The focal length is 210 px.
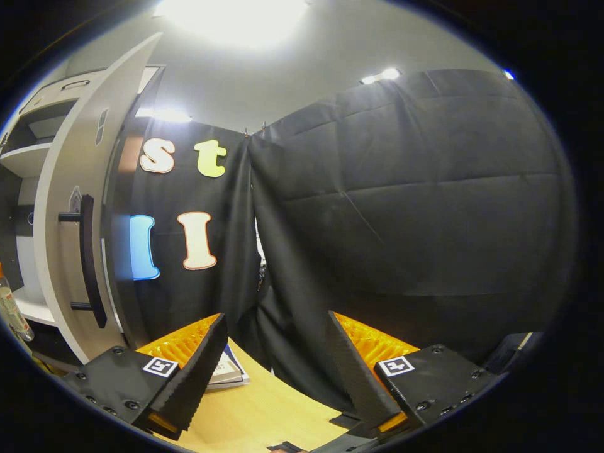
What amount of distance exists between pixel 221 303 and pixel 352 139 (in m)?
1.01

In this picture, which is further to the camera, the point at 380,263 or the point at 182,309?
the point at 182,309

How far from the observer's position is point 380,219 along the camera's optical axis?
56.9cm

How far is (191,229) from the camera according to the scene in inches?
33.59

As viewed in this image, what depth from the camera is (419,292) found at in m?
0.47

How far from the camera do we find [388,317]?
52.1 cm

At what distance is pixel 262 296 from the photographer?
983mm

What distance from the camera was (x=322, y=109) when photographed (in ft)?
2.48

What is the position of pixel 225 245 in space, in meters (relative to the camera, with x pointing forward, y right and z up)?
(0.967, -0.389, -0.108)

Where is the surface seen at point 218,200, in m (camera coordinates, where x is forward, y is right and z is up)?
(0.987, -0.438, 0.160)

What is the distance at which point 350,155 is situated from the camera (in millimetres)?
655

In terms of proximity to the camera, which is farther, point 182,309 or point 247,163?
point 247,163

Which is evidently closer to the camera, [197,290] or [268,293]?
[197,290]

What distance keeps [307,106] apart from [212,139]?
617 mm

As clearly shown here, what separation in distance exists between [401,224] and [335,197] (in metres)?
0.26

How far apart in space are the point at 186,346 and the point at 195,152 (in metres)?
1.14

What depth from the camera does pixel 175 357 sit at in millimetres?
66

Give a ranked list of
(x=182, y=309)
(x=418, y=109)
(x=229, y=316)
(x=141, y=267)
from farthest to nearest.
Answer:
(x=229, y=316) > (x=182, y=309) > (x=141, y=267) > (x=418, y=109)

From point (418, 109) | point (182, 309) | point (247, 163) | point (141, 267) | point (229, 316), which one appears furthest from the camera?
point (247, 163)

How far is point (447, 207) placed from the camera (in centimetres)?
44.2

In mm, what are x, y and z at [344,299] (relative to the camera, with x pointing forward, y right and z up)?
(644, 153, -283)

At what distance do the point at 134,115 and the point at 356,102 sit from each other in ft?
2.46

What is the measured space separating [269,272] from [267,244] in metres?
0.16
